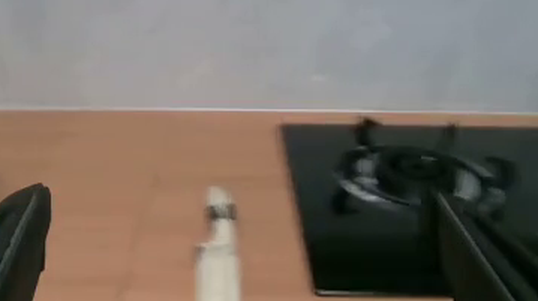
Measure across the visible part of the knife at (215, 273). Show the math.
Real size ≈ 4.8 cm
Edge pixels: (195, 273), (240, 273)
Size in pixels = 240 − 195 = 45 px
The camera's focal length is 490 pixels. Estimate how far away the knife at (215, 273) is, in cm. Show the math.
Depth = focal length × real size / size in pixels = 490 × 4.8 / 45 = 52.3 cm
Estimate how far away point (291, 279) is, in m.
0.531
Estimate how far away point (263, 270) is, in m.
0.542
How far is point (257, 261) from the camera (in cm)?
55.4
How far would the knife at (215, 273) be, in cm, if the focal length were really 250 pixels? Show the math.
Depth = focal length × real size / size in pixels = 250 × 4.8 / 45 = 26.7 cm
